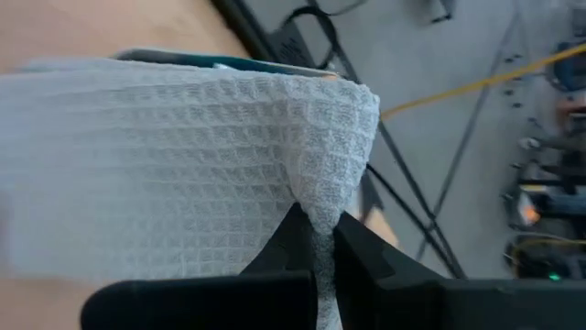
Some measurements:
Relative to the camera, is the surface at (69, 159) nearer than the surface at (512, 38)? yes
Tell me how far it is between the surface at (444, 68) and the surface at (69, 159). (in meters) about 2.7 m
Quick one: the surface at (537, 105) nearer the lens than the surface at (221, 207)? no
